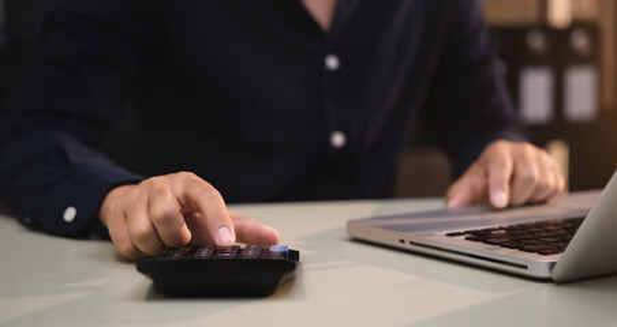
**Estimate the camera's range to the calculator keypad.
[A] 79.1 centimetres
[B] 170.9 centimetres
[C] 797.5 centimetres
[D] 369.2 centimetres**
[A]

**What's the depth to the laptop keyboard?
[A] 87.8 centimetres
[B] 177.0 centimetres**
[A]

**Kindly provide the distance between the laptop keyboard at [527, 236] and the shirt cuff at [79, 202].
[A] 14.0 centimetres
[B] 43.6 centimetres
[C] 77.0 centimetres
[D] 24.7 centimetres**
[B]

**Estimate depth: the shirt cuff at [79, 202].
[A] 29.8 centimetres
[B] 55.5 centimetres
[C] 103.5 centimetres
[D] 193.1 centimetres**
[C]

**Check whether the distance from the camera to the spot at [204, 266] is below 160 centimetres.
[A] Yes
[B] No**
[A]

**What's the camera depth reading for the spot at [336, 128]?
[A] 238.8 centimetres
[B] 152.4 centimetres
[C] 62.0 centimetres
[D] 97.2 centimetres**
[B]

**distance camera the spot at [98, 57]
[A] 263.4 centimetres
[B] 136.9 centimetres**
[B]

